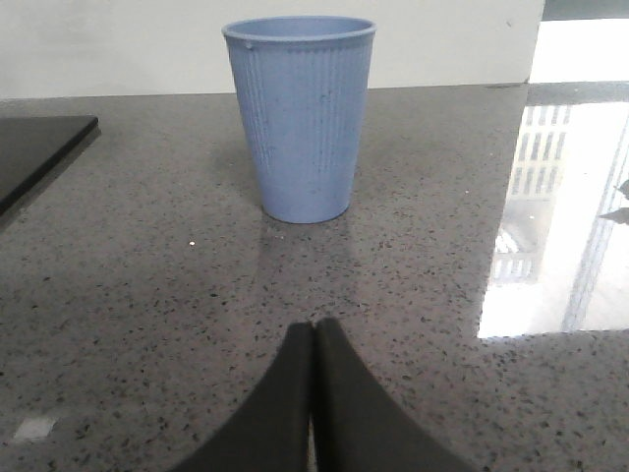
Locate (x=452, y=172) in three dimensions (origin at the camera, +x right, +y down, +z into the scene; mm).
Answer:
(105, -39, 360)

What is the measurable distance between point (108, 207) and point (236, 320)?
14.7cm

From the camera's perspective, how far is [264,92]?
245 mm

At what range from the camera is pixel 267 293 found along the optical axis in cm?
23.4

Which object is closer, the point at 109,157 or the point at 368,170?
the point at 368,170

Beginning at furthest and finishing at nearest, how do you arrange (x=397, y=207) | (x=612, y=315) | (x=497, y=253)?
(x=397, y=207) > (x=497, y=253) > (x=612, y=315)

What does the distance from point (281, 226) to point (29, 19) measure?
40.1 cm

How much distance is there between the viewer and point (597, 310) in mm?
223

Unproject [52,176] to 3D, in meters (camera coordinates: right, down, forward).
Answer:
(-0.191, -0.035, 0.360)

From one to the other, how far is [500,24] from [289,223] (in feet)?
1.305

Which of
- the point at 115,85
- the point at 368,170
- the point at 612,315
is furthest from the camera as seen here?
the point at 115,85

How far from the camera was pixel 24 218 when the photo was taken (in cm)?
30.4

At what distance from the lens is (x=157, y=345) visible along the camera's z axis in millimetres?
205

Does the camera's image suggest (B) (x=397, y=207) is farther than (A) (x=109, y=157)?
No

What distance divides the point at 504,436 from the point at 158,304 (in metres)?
0.155

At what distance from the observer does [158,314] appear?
22.2 centimetres

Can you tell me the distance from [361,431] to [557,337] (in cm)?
17.3

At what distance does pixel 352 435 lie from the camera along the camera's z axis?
2.59 inches

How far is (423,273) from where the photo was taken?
248mm

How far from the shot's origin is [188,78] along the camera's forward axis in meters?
0.541

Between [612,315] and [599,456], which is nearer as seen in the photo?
[599,456]

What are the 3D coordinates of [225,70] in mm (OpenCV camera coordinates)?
(-96, -172, 541)

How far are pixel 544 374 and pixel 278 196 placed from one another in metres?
0.162
